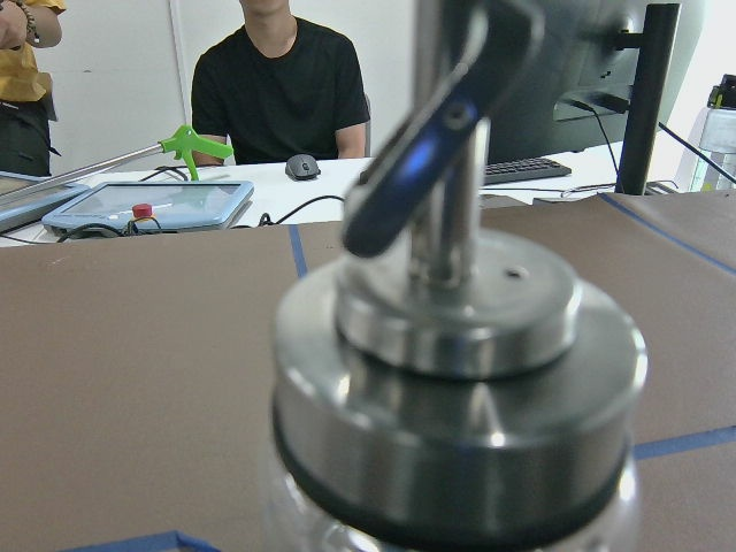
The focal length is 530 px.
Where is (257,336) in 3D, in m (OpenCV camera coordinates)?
(-0.085, 0.047, 0.404)

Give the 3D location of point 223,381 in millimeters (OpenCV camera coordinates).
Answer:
(-98, 72, 356)

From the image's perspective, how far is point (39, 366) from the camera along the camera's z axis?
0.371 meters

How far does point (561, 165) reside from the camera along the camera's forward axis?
1162mm

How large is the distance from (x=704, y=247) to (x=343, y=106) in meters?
1.051

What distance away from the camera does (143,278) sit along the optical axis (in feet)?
1.613

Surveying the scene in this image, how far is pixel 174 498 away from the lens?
0.885 feet

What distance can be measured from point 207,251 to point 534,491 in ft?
1.567

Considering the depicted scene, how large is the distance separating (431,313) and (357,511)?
0.052m

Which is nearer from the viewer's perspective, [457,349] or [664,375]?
[457,349]

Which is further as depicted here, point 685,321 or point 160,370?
point 685,321

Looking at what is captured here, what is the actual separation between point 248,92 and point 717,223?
1130 mm

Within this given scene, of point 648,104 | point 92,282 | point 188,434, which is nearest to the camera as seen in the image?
point 188,434

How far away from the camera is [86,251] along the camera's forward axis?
549 millimetres

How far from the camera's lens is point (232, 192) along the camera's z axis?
956mm

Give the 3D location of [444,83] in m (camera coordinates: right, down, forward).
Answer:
(0.016, -0.042, 0.116)

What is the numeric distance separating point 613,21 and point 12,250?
78.5cm

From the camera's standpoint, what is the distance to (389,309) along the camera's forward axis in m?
0.134

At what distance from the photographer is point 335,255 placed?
1.766ft

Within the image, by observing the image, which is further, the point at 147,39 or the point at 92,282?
the point at 147,39

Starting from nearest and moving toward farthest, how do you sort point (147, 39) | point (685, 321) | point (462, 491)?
point (462, 491) → point (685, 321) → point (147, 39)

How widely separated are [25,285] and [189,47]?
200.4 centimetres

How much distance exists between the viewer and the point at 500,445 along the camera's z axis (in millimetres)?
119
